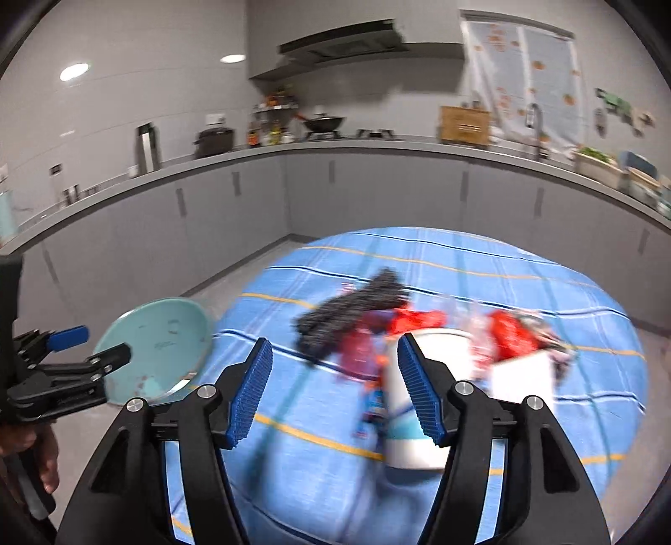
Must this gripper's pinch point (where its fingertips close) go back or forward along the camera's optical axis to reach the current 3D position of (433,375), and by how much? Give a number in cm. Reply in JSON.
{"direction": "back", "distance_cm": 4.7}

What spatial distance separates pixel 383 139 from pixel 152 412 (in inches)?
60.92

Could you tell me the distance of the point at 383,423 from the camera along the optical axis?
16.6cm

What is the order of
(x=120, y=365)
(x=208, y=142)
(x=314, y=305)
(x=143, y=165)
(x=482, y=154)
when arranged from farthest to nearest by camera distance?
(x=208, y=142) → (x=482, y=154) → (x=143, y=165) → (x=314, y=305) → (x=120, y=365)

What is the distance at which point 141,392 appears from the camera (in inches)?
13.05

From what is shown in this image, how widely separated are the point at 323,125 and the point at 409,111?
656 mm

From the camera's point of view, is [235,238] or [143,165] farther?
[235,238]

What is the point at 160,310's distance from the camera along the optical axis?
36.7 centimetres

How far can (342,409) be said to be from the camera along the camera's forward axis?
193 millimetres

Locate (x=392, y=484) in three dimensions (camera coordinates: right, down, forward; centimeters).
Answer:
(4.1, 14.1, 12.9)

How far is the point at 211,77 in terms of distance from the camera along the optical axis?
144.3cm

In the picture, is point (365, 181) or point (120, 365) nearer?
point (120, 365)

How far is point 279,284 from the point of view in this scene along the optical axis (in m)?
0.36

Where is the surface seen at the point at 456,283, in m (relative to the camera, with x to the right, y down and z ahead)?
(0.185, 0.013, 0.353)

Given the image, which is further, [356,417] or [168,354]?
[168,354]

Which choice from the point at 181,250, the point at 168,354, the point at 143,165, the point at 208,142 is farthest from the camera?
the point at 208,142

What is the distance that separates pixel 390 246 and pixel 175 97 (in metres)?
1.94

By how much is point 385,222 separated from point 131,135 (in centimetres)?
180.5

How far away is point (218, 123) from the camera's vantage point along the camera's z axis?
1.69 metres

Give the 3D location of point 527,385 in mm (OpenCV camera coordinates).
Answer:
(144, 81, 137)

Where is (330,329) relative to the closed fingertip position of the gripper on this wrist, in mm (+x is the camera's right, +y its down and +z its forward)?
(-3, 12, 97)

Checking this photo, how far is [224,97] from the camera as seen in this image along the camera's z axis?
1632 mm

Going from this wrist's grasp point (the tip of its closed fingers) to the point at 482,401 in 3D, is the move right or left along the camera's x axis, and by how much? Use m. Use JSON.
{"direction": "right", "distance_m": 0.046}

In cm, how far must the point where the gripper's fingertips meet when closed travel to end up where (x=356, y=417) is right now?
9.8

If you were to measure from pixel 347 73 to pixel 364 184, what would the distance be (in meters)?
1.12

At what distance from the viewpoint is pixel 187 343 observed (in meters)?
0.40

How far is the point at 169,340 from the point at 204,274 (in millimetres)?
1134
